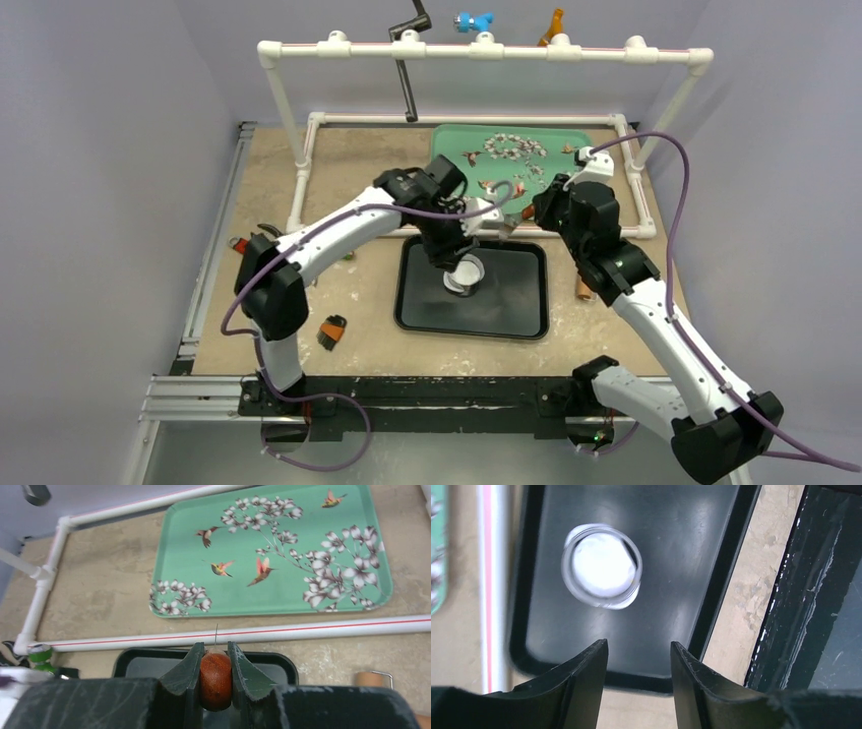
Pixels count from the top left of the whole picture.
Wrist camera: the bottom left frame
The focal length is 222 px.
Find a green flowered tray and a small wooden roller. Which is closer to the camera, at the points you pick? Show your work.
Green flowered tray: pixel (274, 556), depth: about 44.0 cm
Small wooden roller: pixel (373, 678), depth: about 30.5 cm
Comparison: 30.5 < 44.0
Closer to the camera: small wooden roller
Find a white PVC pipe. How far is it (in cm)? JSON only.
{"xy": [305, 630], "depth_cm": 35.4}
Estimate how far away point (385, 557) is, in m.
0.37
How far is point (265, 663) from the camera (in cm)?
37.6
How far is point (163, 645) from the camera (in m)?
0.42
